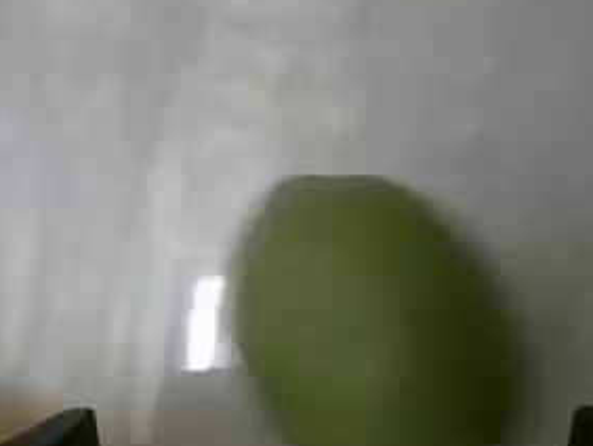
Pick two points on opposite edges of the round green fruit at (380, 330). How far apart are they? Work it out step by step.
True span ≈ 4.6 cm
Endpoints: (283, 428), (464, 247)
Apparent span = √((464 − 283)² + (428 − 247)²) = 256 px
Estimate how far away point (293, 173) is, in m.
0.14
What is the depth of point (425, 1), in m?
0.14
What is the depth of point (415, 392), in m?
0.11
